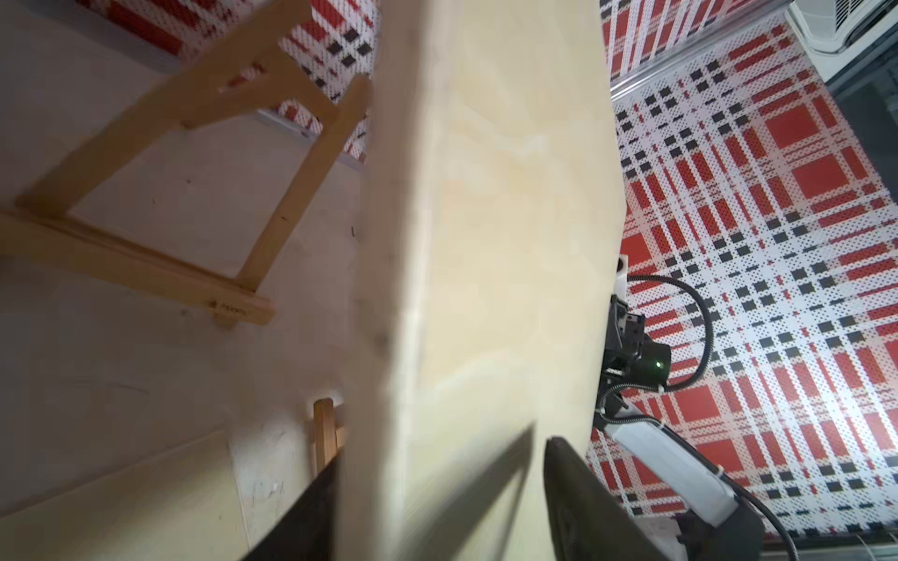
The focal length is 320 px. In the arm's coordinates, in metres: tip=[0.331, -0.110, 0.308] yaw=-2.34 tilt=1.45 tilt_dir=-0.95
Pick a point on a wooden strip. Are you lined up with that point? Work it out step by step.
Wooden strip: at (157, 275)
Where the gripper would land if it went straight down: (454, 455)
Offset right in the image ≈ -0.084 m
Offset up in the image ≈ 0.153 m
Image right, in the arm's axes = (cos(yaw), sin(yaw)) = (cos(-2.34), sin(-2.34)) = (-0.696, -0.718)
Image up, in the arm's axes = (-sin(yaw), cos(yaw)) = (0.718, -0.696)
Move = offset right × image right + offset up × image up = -0.084 × (-0.696, -0.718) + 0.153 × (0.718, -0.696) = (0.168, -0.046) m
Target = tip + move = (0.331, -0.110) + (0.168, -0.046) = (0.499, -0.156) m
Length of the move = √(0.168² + (-0.046)²) = 0.174 m
Lined up (within 0.02 m)? 0.174 ≥ 0.02, so no
